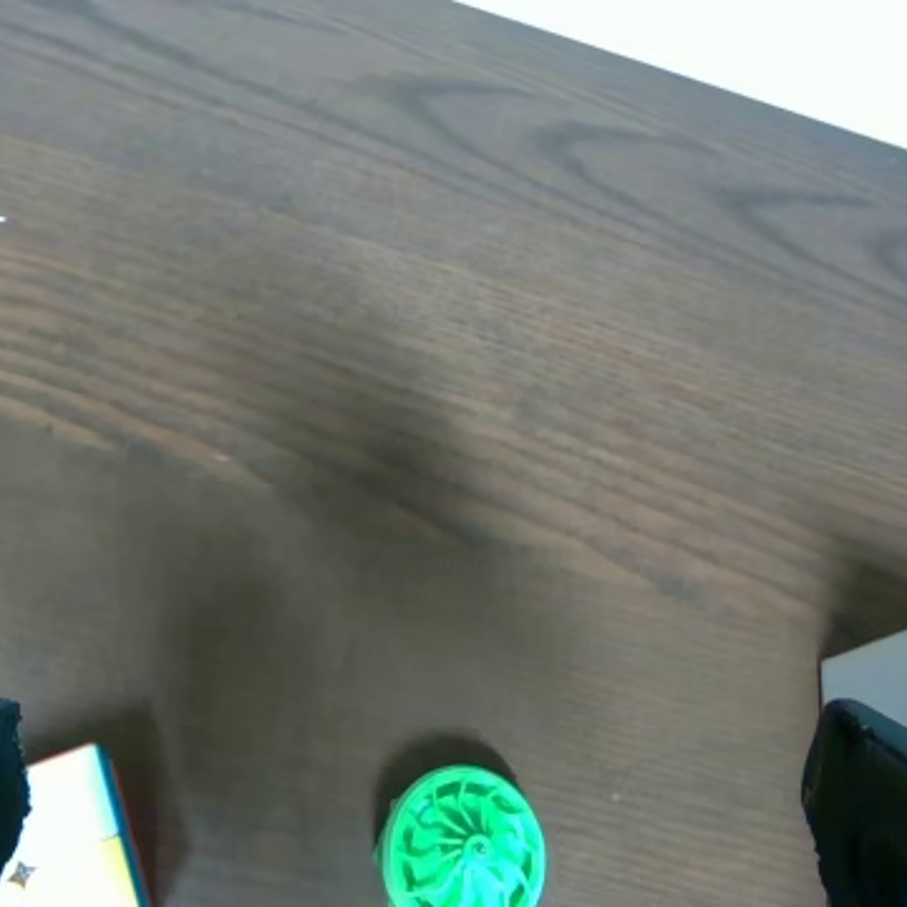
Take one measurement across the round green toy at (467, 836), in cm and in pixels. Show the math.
Actual size ≈ 5.0 cm
Edges: (384, 836), (540, 836)
Size in pixels = 540 − 384 = 156 px
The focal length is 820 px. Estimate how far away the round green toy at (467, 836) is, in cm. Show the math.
Distance from the camera = focal length × actual size ÷ size in pixels = 820 × 5.0 ÷ 156 = 26.3 cm
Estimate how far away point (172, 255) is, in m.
0.37
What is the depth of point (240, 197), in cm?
39.0
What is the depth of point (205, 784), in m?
0.27
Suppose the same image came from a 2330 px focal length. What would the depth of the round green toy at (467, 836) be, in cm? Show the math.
Distance from the camera = focal length × actual size ÷ size in pixels = 2330 × 5.0 ÷ 156 = 74.7 cm
